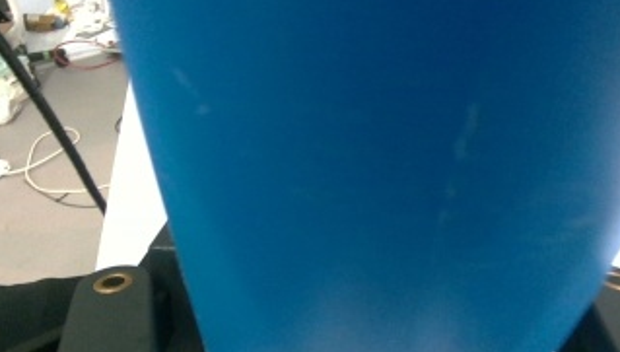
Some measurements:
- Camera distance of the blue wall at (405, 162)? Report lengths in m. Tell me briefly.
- Looks like 0.044 m.
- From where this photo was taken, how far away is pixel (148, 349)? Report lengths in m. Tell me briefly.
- It's roughly 0.060 m from the lens.
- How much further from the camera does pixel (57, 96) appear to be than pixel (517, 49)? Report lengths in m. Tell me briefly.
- Looks like 2.107 m.
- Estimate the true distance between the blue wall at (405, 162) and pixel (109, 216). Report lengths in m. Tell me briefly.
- Straight line: 0.292 m.
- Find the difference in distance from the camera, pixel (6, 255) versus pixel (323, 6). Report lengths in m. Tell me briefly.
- About 1.230 m.
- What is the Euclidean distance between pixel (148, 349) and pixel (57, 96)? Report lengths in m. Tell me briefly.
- Best guess: 2.485 m.
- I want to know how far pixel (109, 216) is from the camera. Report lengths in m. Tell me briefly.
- The depth is 0.292 m.
